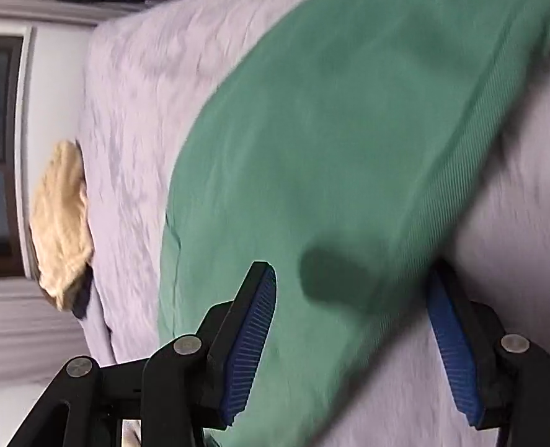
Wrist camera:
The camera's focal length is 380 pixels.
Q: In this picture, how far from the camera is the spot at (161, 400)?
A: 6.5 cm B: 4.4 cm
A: A: 6.5 cm
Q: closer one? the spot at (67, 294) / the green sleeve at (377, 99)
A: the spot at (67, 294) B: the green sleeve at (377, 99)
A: B: the green sleeve at (377, 99)
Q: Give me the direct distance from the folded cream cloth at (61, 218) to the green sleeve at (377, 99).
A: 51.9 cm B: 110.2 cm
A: B: 110.2 cm
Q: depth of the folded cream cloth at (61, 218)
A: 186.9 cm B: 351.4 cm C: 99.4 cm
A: C: 99.4 cm
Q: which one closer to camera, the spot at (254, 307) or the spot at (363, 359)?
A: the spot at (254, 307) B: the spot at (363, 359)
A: A: the spot at (254, 307)
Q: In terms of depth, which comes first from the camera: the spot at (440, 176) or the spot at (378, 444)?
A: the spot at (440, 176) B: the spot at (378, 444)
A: A: the spot at (440, 176)
